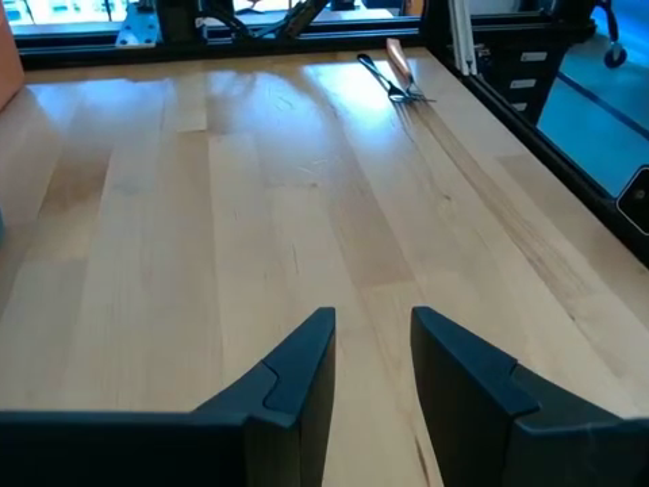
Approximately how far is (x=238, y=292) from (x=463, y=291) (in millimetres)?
161

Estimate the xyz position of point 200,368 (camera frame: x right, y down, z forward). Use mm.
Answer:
(-75, 76, 266)

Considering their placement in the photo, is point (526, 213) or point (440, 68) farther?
point (440, 68)

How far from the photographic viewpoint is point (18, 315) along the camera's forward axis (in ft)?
0.949

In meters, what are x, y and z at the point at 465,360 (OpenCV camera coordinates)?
(0.024, 0.020, 0.075)

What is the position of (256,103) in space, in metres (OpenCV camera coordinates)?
(-0.079, -0.162, 0.509)

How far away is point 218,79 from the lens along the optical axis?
550mm

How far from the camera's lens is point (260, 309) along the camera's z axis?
299mm

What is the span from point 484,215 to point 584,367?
0.148 meters

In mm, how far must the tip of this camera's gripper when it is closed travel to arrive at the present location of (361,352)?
175

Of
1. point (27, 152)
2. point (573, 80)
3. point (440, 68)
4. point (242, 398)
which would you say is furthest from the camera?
point (573, 80)

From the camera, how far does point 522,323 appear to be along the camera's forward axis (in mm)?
296

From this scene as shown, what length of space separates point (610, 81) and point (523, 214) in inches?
109.18

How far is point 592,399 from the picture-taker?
257 millimetres

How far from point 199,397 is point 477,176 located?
315 millimetres

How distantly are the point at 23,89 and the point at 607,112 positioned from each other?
8.544 feet

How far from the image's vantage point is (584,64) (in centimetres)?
270.7

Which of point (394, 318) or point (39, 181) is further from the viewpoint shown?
point (39, 181)

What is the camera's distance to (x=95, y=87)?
0.526 meters

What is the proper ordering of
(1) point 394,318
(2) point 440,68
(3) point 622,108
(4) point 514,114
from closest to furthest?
(1) point 394,318 → (4) point 514,114 → (2) point 440,68 → (3) point 622,108

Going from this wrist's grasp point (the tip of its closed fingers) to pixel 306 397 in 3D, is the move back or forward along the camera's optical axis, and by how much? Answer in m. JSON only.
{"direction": "back", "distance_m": 0.047}

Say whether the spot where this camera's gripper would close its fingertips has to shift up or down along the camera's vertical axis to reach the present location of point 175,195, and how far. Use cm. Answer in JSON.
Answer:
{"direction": "up", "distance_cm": 6.2}

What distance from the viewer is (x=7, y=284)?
307mm

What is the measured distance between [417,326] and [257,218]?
27.9cm

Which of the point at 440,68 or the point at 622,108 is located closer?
the point at 440,68

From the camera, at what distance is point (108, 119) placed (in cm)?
47.3

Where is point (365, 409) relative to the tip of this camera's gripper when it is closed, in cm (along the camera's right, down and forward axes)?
(1.2, 7.5, 14.1)
